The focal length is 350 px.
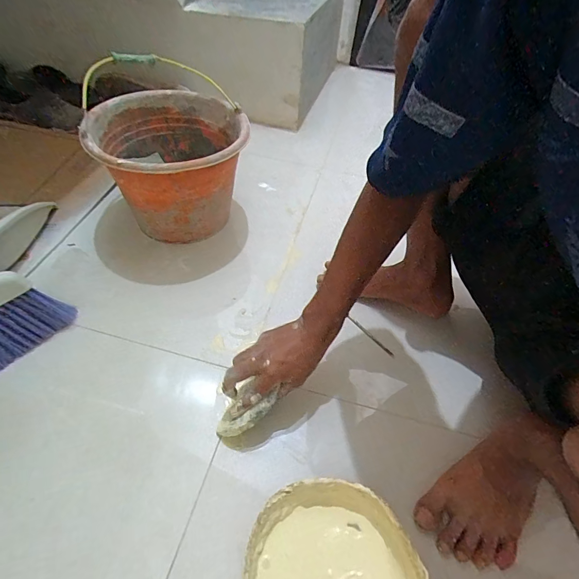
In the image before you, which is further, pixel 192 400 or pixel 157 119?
pixel 157 119

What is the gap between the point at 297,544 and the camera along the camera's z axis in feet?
1.25

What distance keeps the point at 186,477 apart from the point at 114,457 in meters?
0.10

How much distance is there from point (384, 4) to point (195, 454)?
59.11 inches

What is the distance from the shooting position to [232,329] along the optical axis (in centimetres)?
56.5

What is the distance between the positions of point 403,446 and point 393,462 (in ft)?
0.09

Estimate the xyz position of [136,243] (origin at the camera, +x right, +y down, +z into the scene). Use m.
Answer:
(-0.297, -0.088, 0.674)

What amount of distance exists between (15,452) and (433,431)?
538 mm

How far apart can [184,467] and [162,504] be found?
0.04 m

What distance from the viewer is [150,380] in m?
0.50

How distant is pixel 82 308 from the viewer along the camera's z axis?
0.57 meters

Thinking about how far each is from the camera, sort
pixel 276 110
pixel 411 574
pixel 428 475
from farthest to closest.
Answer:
1. pixel 276 110
2. pixel 428 475
3. pixel 411 574

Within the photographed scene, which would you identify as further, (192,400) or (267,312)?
(267,312)

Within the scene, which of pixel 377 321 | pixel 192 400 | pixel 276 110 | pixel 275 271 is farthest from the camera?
pixel 276 110

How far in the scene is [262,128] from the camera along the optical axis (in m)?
0.96

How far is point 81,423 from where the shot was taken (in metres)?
0.47

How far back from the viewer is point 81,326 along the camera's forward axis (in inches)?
21.65

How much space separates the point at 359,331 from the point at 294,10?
0.82 metres

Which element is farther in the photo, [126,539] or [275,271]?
[275,271]

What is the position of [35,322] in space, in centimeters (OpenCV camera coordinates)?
(-37.5, 4.8, 51.3)

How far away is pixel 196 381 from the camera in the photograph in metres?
0.50

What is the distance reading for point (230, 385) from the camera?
42.0 cm

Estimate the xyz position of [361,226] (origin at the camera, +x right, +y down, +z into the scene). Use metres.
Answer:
(0.089, -0.077, 0.427)
